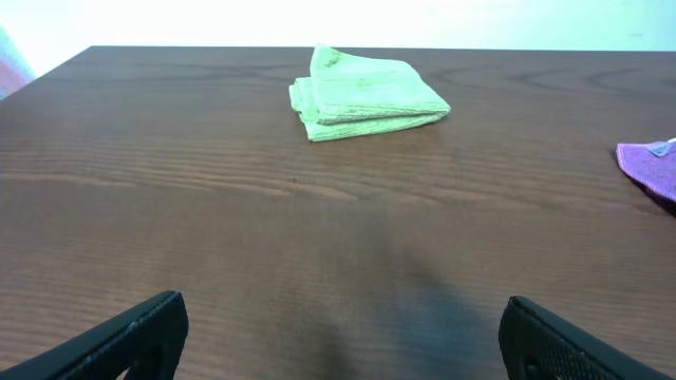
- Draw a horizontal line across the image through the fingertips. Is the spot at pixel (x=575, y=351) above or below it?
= below
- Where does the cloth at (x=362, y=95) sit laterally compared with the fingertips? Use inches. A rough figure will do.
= right 1
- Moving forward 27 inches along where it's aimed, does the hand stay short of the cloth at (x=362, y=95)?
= nope
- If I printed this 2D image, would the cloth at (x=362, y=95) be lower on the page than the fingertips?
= nope
